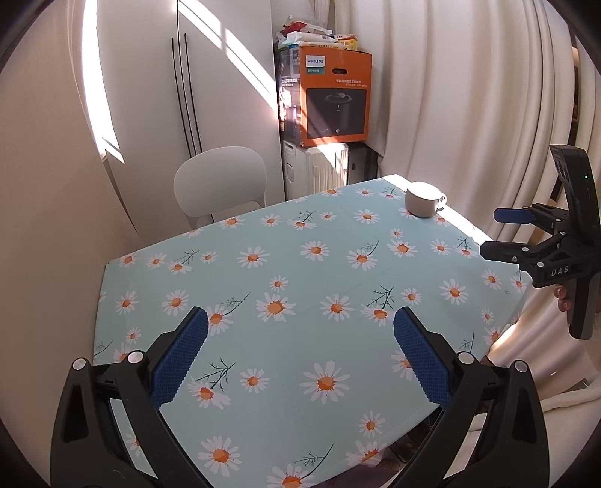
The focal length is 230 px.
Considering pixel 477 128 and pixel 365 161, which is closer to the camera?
pixel 477 128

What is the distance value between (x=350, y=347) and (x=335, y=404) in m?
0.093

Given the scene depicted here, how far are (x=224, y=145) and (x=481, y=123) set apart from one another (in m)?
1.249

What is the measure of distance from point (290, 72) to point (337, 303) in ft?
3.577

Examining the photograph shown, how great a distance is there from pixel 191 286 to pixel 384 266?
39.0 centimetres

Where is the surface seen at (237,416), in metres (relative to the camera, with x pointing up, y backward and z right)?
(-0.235, -0.241, -0.084)

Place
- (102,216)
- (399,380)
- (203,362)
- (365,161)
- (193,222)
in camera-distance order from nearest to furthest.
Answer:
(399,380), (203,362), (102,216), (193,222), (365,161)

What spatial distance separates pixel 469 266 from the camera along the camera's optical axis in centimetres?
42.5

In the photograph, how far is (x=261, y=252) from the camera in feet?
1.610

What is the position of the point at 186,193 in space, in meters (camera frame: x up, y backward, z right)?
(0.207, -0.847, -0.461)

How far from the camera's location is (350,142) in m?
1.325

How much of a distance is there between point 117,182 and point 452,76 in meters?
1.708

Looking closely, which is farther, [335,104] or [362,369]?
[335,104]

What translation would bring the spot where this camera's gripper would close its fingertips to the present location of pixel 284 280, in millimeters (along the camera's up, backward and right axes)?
(-33, -301, -29)

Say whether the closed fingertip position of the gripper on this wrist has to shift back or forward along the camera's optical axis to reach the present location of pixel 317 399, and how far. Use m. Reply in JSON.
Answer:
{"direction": "forward", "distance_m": 0.132}

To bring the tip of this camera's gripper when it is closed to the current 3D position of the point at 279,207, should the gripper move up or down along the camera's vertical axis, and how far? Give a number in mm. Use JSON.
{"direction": "up", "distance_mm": 135}

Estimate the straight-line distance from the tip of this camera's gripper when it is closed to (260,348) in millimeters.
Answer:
240

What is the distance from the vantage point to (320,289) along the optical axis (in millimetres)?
411

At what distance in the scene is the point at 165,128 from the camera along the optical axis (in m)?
0.933

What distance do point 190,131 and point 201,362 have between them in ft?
3.669

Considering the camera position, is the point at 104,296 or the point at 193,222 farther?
the point at 193,222

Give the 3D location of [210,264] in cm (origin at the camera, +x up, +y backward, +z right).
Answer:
(-4.4, -46.6, -19.1)

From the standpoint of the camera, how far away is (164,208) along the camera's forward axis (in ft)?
3.896

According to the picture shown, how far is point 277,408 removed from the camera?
0.254 metres

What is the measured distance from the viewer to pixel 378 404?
248mm

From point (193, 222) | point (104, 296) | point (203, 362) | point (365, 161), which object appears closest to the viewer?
point (203, 362)

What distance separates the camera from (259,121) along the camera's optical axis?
3.781 feet
